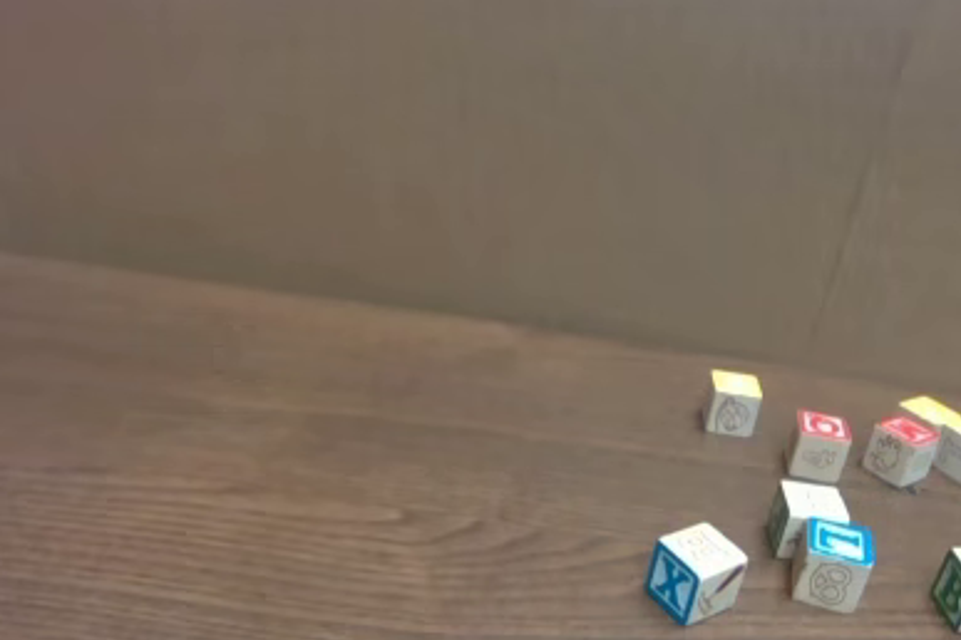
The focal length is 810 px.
The distance between the lens and the lettered block at x=696, y=559 is 0.352 m.
The true width of the lettered block at x=696, y=559 is 0.044 m.
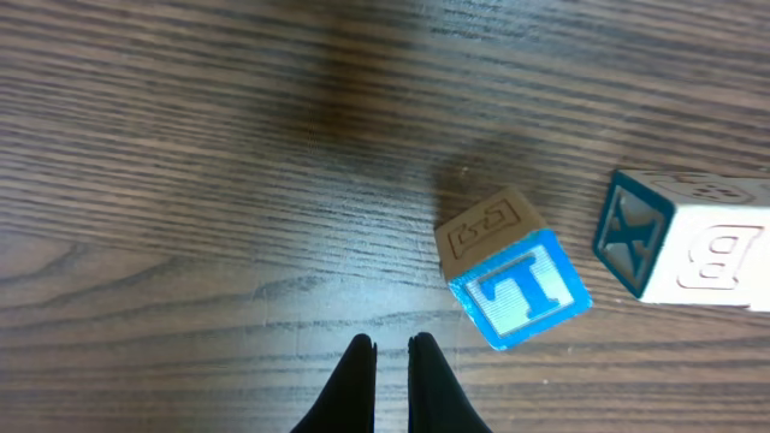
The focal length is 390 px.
The distance between the lens and the lettered block at x=517, y=288 is 0.103 m.
